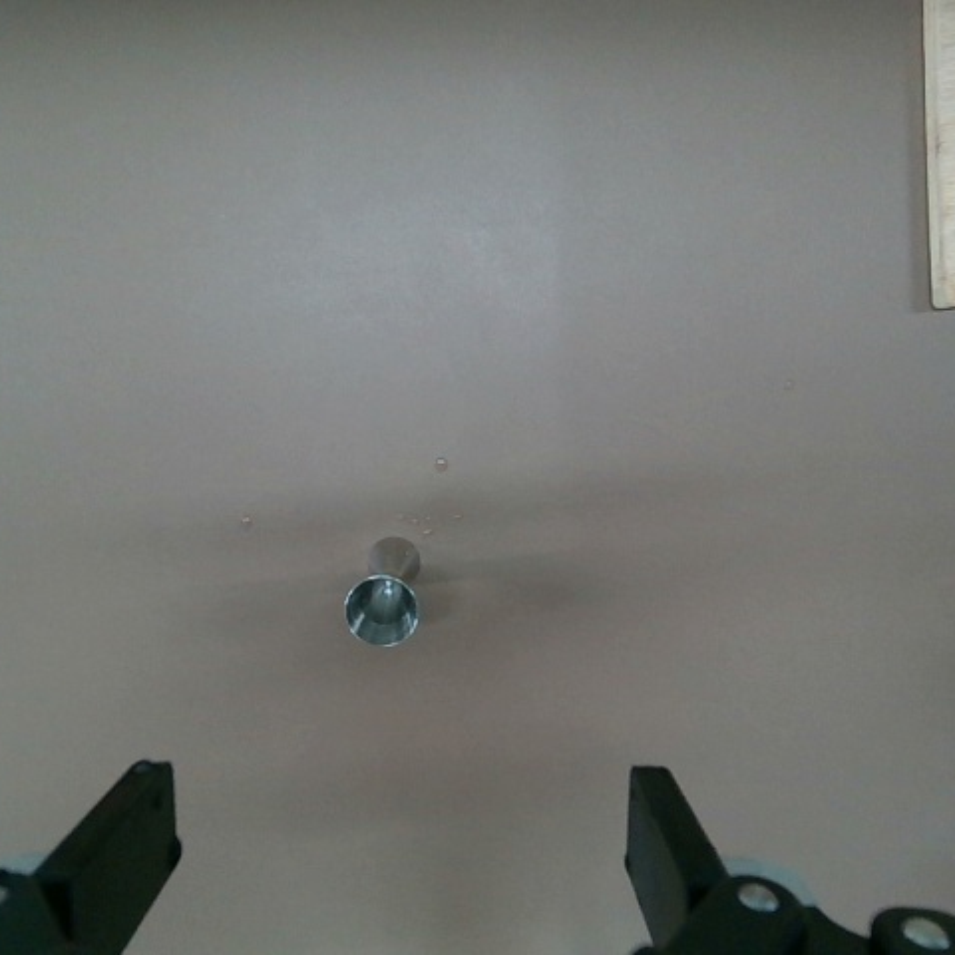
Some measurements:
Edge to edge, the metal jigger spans 1.8 in.
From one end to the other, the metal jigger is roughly 3.1 in.
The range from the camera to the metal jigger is 23.0 in.
